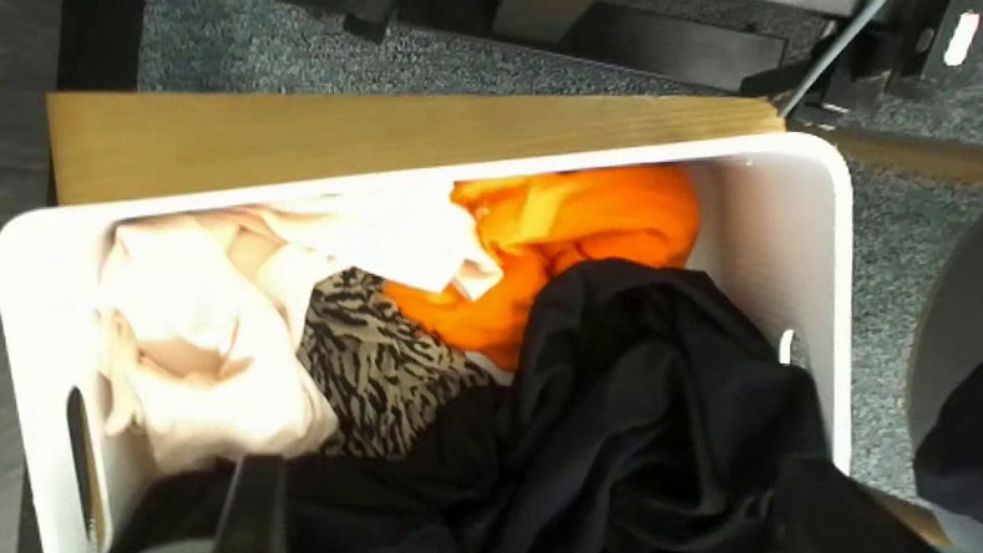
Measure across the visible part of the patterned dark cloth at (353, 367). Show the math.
Real size ≈ 9.0 cm
Edge pixels: (306, 325), (422, 428)
Apparent size = √((422 − 306)² + (428 − 325)²) = 155 px
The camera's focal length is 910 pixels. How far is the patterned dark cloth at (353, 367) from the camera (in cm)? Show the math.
Distance from the camera = focal length × real size ÷ apparent size = 910 × 9.0 ÷ 155 = 52.8 cm
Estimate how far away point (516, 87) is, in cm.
112.6
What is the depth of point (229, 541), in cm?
12.7
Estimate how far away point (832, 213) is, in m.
0.38
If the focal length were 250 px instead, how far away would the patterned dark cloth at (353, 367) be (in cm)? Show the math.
Distance from the camera = focal length × real size ÷ apparent size = 250 × 9.0 ÷ 155 = 14.5 cm
